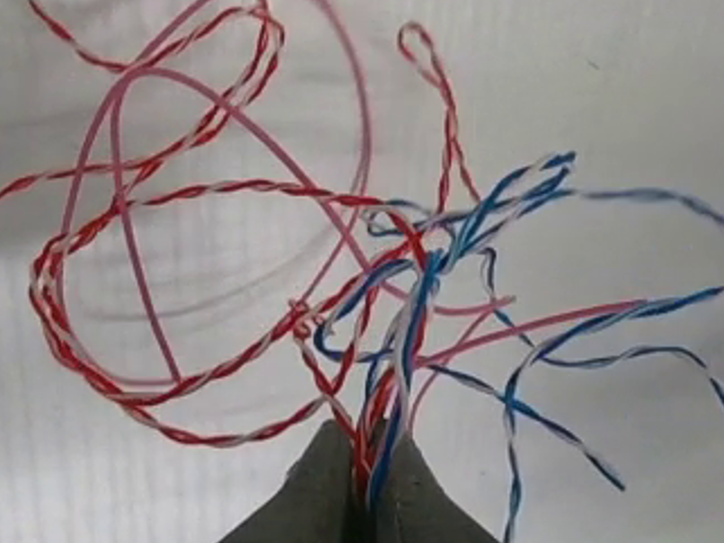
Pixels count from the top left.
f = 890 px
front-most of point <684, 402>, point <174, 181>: Point <174, 181>
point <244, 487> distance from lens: 22.1cm
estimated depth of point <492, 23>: 20.0cm
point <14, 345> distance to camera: 17.7cm
